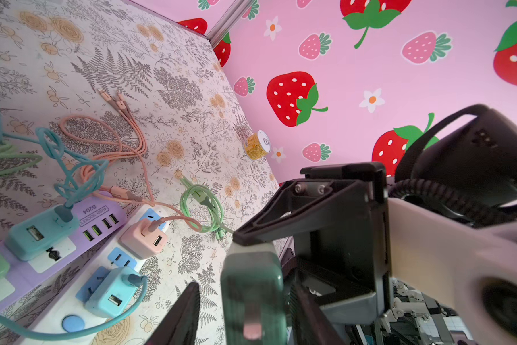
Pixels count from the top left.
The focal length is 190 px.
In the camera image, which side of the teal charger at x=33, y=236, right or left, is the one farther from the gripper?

Left

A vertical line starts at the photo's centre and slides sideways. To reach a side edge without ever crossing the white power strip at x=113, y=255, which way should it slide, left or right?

Right

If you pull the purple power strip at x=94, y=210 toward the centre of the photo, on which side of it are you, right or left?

Right

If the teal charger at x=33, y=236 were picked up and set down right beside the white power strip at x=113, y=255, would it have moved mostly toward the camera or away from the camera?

Away from the camera

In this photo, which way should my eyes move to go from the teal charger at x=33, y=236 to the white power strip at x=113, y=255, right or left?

Right

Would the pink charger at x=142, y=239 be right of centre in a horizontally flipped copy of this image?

Yes

